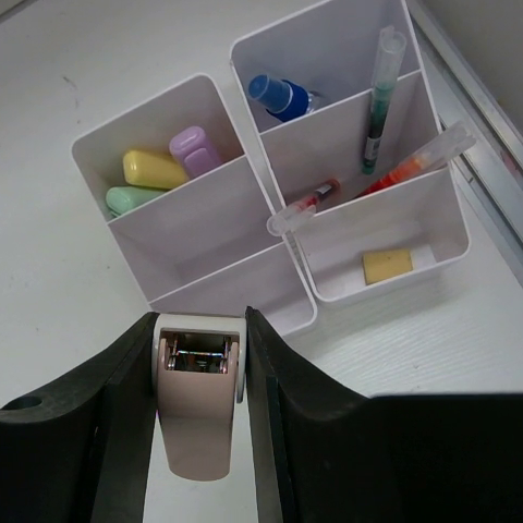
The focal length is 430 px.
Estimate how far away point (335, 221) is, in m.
0.276
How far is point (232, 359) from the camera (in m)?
0.098
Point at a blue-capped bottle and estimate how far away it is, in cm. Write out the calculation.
Position in the image: (286, 98)
Opposite edges: (276, 116), (291, 81)
Span in pixels = √((291 − 276)² + (116 − 81)²) = 38 px
Actual span ≈ 2.1 cm
Distance from the camera = focal length × actual span / span in pixels = 430 × 2.1 / 38 = 23.8 cm
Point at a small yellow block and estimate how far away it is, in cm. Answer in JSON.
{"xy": [382, 266], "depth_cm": 30.8}
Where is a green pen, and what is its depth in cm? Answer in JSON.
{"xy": [392, 43], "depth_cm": 19.4}
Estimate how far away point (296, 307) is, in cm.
32.8
